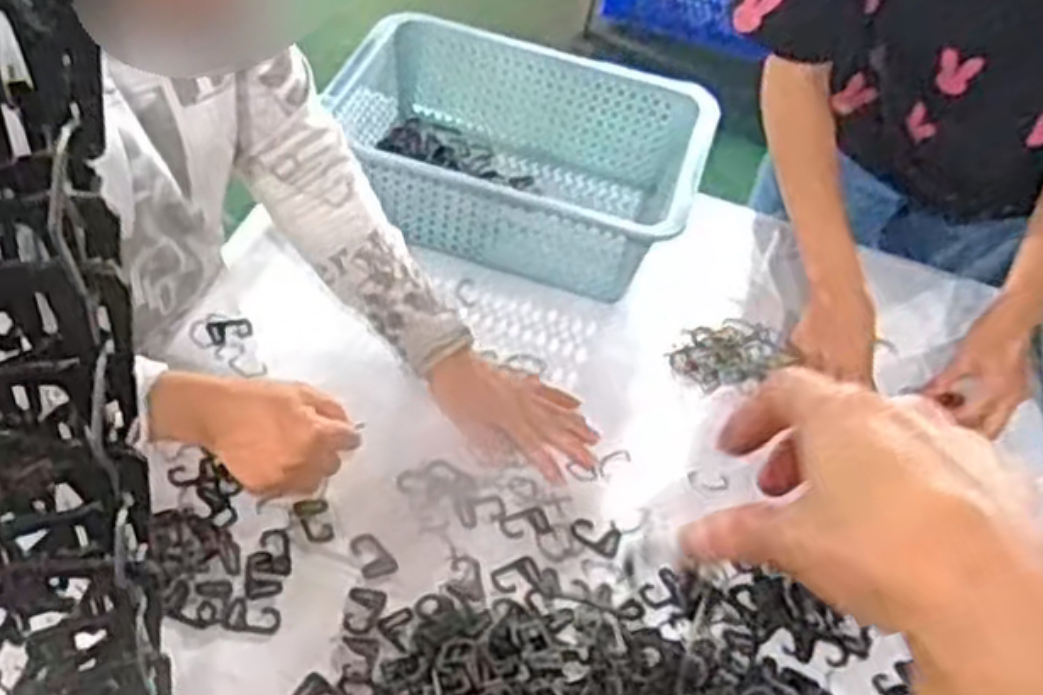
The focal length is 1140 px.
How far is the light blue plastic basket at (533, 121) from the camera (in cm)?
123.8
